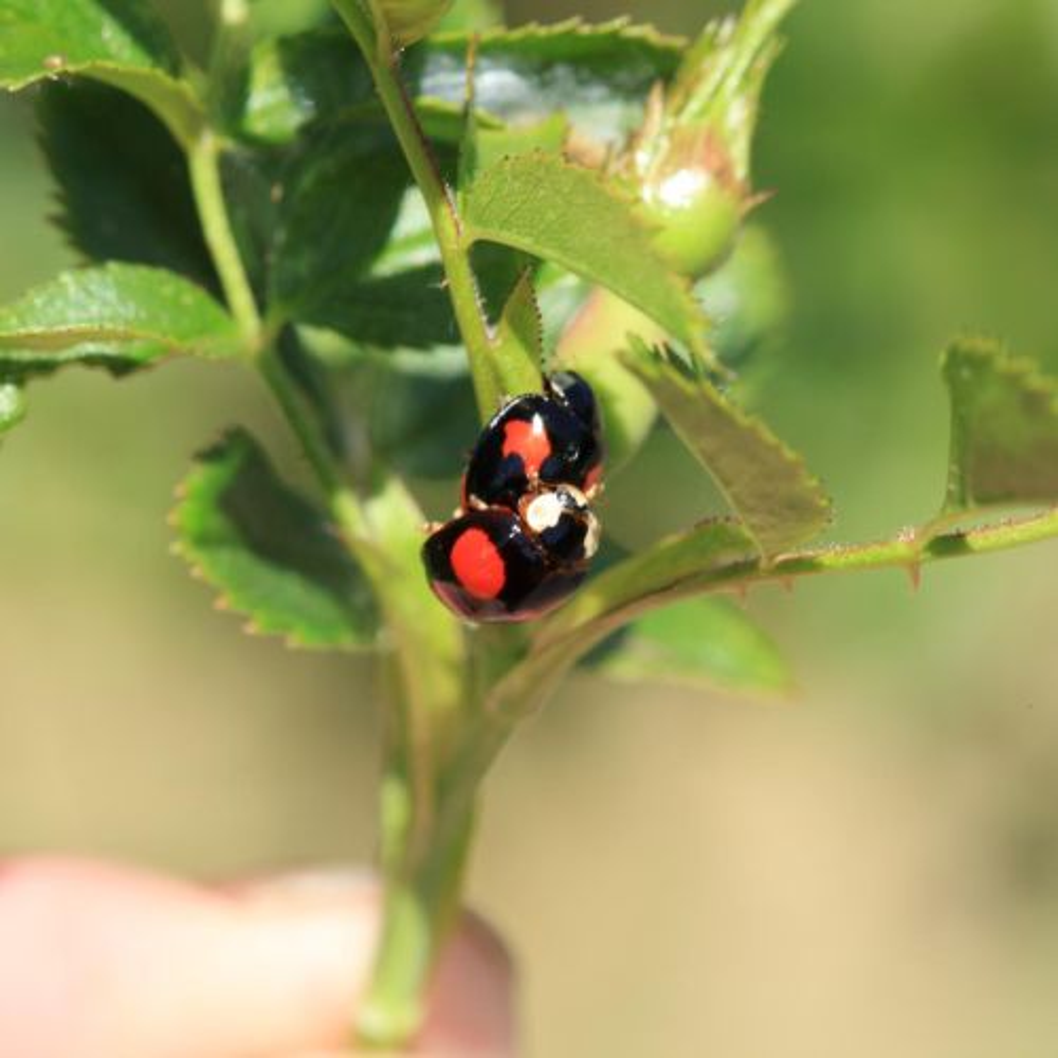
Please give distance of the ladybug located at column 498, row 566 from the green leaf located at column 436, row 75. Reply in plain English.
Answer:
2.2 cm or so.
